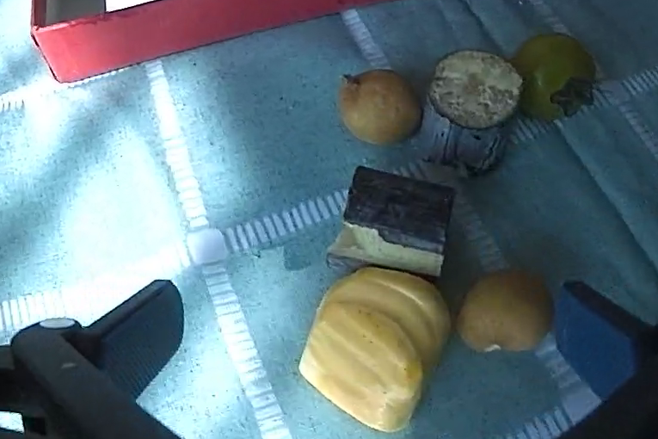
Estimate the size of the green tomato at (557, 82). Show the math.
Physical span ≈ 3.3 cm
Opposite edges: (550, 33), (562, 116)
Span in pixels = sqrt((562 - 550)^2 + (116 - 33)^2) = 84 px
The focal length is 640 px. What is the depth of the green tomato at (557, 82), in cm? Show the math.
Distance from the camera = focal length * physical span / span in pixels = 640 * 3.3 / 84 = 25.1 cm
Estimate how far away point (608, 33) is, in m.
0.287
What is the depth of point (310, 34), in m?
0.280
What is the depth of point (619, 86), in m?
0.267
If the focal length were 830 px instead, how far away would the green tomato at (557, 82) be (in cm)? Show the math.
Distance from the camera = focal length * physical span / span in pixels = 830 * 3.3 / 84 = 32.6 cm
